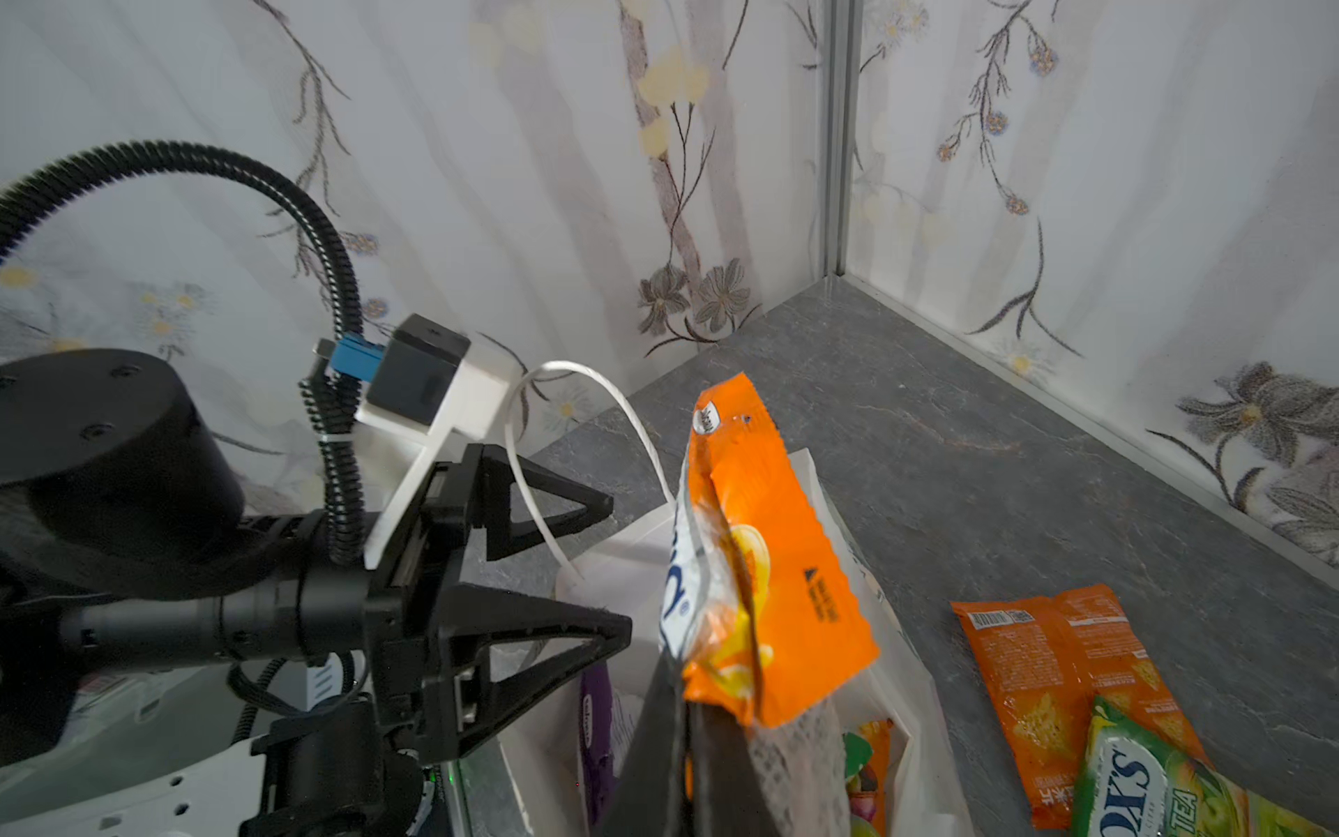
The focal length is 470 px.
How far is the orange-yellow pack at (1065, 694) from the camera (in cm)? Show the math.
Physical span ≈ 12.1 cm
Opposite edges: (1000, 719), (1152, 662)
Span in pixels = √((1152 − 1000)² + (719 − 662)²) = 162 px
Depth = focal length × physical span / span in pixels = 470 × 12.1 / 162 = 35.1 cm
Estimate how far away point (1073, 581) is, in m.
0.432
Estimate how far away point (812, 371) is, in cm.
64.7
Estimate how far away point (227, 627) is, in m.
0.189
